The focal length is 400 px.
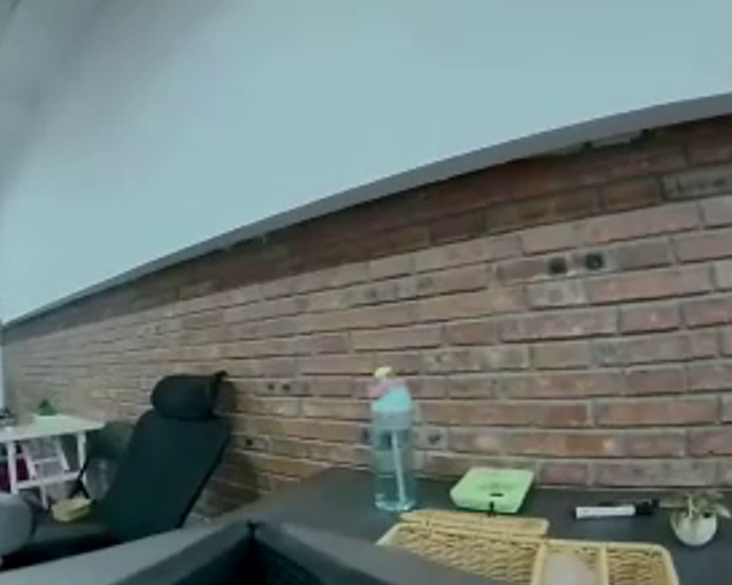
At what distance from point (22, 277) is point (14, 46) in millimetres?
1613

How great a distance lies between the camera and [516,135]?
2.509 feet

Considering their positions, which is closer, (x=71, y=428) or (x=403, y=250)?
(x=403, y=250)

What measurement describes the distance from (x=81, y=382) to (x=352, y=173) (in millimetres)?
1970

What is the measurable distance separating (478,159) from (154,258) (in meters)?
1.107

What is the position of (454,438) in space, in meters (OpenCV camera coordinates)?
(0.211, 0.329, 0.908)

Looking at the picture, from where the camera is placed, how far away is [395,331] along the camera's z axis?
3.303 ft

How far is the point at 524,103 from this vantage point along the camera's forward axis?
0.757m

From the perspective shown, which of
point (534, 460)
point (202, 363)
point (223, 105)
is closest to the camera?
point (534, 460)

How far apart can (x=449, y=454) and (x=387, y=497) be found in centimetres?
22.8

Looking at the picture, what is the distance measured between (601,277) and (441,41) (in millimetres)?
590

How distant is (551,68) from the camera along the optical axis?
73.3cm

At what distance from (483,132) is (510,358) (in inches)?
18.16

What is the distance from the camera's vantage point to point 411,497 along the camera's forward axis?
0.743 m

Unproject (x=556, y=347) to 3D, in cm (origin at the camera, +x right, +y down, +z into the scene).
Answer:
(39.6, 10.7, 83.0)

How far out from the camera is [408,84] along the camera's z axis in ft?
2.882

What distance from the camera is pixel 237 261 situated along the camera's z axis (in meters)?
1.292

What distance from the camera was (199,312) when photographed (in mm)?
1371

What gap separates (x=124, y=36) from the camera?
159.9 cm

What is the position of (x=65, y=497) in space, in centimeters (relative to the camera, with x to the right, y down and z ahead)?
(-139.9, 98.8, 143.1)

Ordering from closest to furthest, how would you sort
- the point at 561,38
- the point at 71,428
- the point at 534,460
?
the point at 561,38 → the point at 534,460 → the point at 71,428

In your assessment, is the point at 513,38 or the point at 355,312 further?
the point at 355,312
